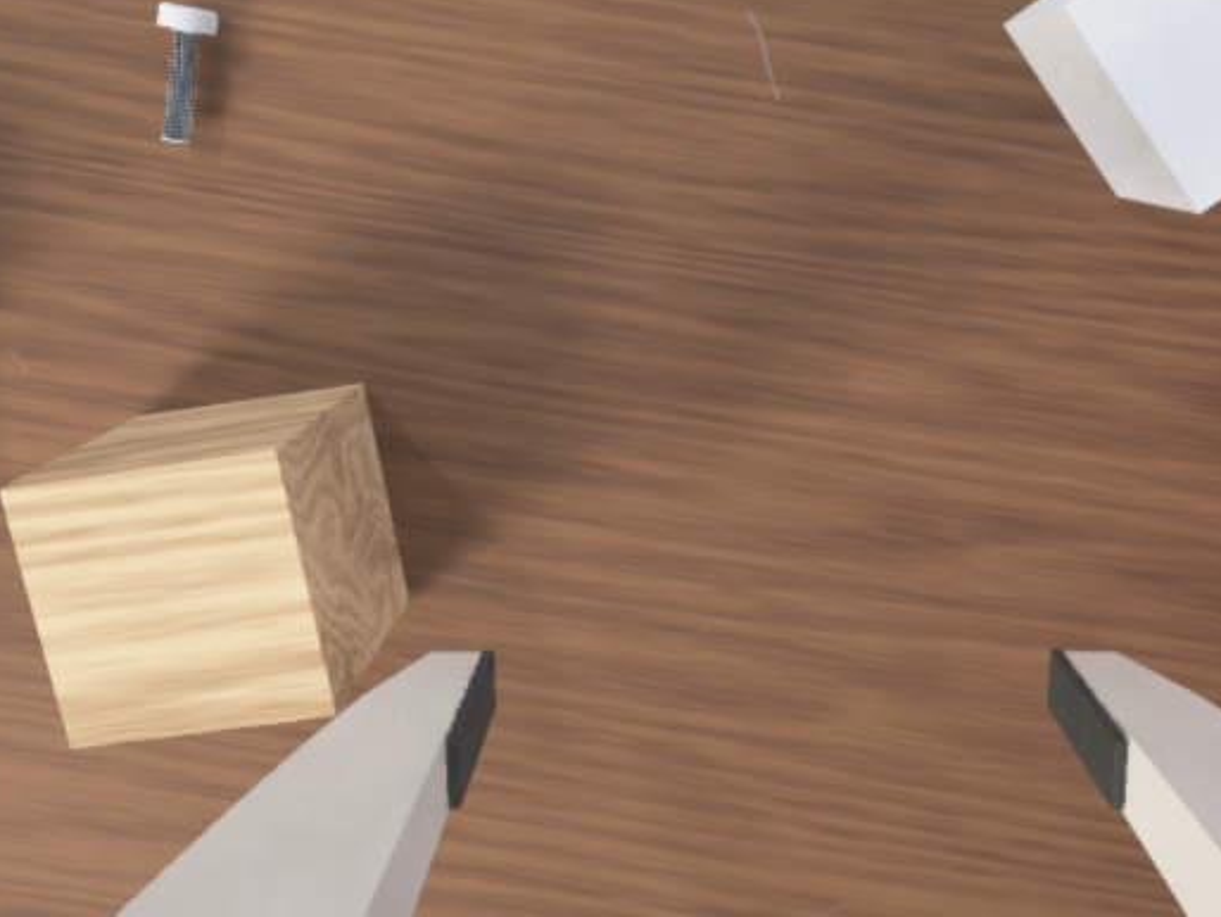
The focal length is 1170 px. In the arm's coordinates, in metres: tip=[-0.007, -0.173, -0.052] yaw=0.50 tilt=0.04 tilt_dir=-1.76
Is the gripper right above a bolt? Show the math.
Bolt: pixel (184, 65)
Spot straight below the gripper: (763, 587)
Gap right in the image ≈ -0.082 m
Gap up in the image ≈ 0.079 m
Image right, in the arm's axes = (cos(yaw), sin(yaw)) = (cos(0.50), sin(0.50)) = (0.878, 0.479)
Image up, in the arm's axes = (-sin(yaw), cos(yaw)) = (-0.479, 0.878)
Move = gap right × image right + gap up × image up = -0.082 × (0.878, 0.479) + 0.079 × (-0.479, 0.878) = (-0.110, 0.030) m
New position = tip + move = (-0.007, -0.173) + (-0.110, 0.030) = (-0.117, -0.143) m
Distance to move = √((-0.110)² + 0.030²) = 0.114 m
Lined up (within 0.02 m)? 0.114 ≥ 0.02, so no
